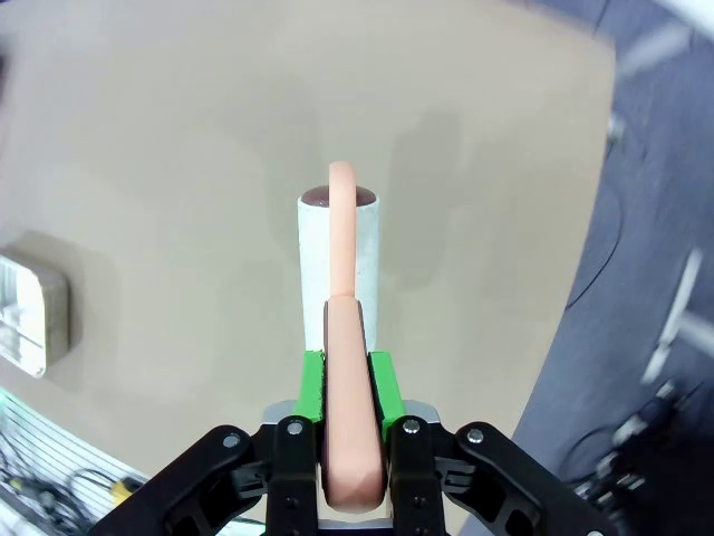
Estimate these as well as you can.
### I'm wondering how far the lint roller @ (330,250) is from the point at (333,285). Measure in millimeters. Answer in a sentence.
Measured in 3D, the distance from the point at (333,285) to the lint roller @ (330,250) is 16 millimeters.

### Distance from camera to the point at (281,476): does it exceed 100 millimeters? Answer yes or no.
no

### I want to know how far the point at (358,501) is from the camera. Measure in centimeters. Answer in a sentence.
Looking through the camera, the point at (358,501) is about 9.9 centimeters away.

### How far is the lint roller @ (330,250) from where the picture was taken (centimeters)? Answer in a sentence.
In camera coordinates, the lint roller @ (330,250) has a depth of 18.6 centimeters.

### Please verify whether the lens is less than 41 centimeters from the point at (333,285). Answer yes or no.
yes

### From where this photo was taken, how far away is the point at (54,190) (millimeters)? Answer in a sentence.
The distance between the lens and the point at (54,190) is 372 millimeters.

